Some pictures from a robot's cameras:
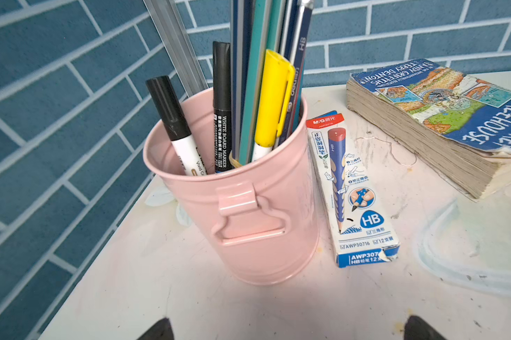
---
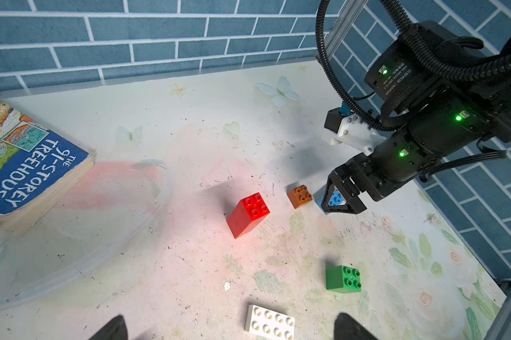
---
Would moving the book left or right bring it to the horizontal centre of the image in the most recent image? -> right
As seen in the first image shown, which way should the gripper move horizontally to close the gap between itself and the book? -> right
